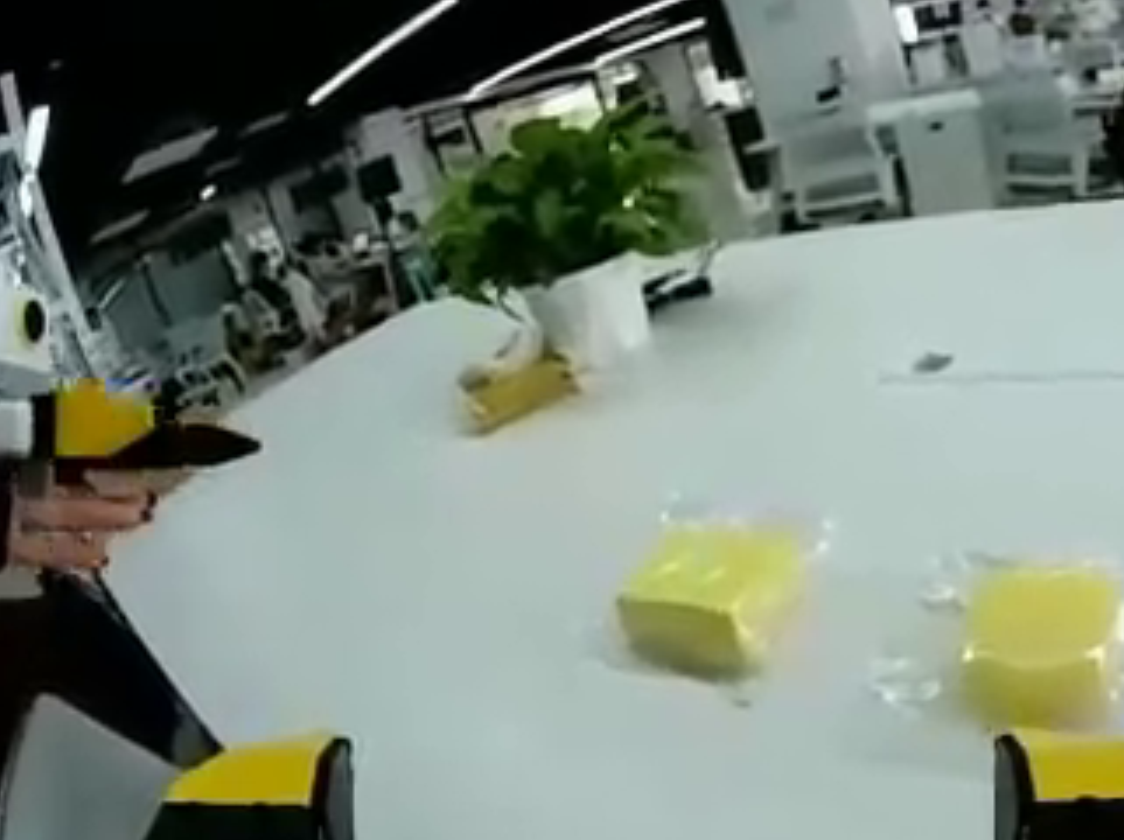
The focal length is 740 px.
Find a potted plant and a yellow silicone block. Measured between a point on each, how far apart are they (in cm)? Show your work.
Potted plant: at (537, 225), depth ≈ 84.0 cm
Yellow silicone block: at (709, 600), depth ≈ 38.7 cm
Offset in the image plane ≈ 37.2 cm
Depth offset = 84.0 - 38.7 = 45.3 cm
Total distance = √(offset in the image plane² + depth offset²) = √(37.2² + 45.3²) = 58.6 cm
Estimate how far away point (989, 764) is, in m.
0.276
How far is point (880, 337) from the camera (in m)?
0.752
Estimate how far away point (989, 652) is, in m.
0.293
